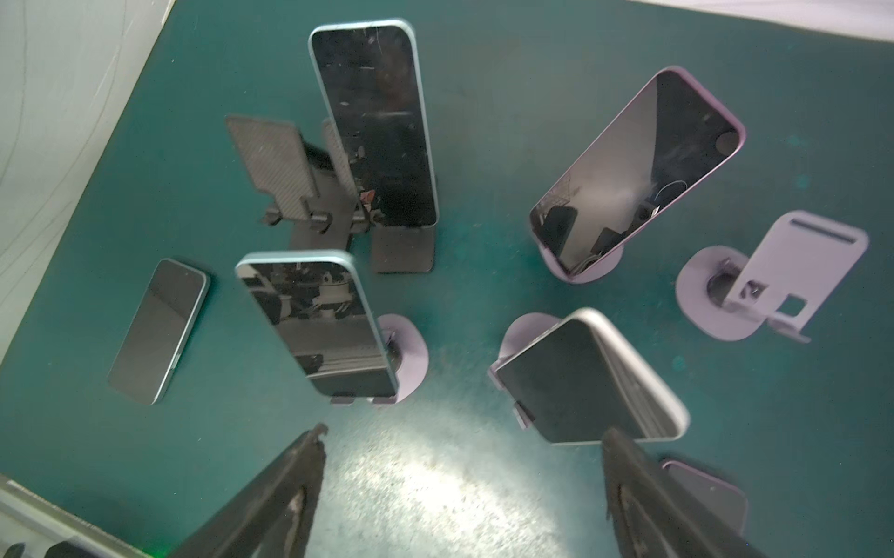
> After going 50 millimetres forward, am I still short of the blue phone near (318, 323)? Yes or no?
yes
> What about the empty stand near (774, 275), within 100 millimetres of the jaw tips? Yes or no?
no
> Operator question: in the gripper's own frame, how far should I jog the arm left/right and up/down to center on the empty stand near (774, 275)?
It's 242 millimetres right and 25 millimetres down in the gripper's frame.
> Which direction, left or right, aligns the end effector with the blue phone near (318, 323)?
Confirmed: left.
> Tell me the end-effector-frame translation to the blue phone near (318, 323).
Using the gripper's own axes, the move from the fingertips to the blue phone near (318, 323) is 94 millimetres left, 37 millimetres down and 110 millimetres forward.
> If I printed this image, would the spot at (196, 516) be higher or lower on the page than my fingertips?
In the image, the spot at (196, 516) appears lower than the fingertips.
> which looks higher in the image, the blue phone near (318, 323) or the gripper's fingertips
In the image, the blue phone near (318, 323) appears higher than the gripper's fingertips.
